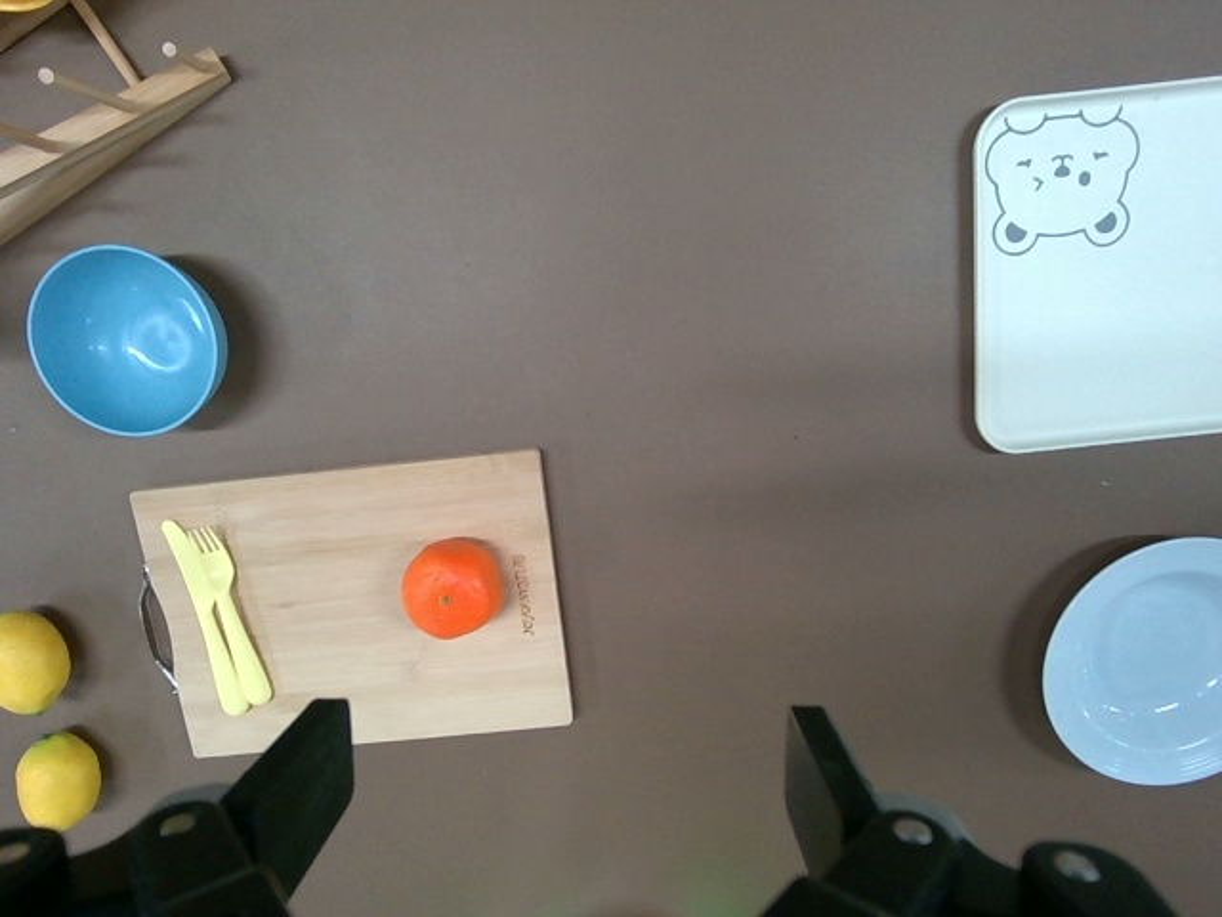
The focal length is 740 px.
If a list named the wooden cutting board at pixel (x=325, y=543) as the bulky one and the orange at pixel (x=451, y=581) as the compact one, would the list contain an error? no
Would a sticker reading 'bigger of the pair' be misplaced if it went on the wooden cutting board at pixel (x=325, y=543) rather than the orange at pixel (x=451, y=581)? no
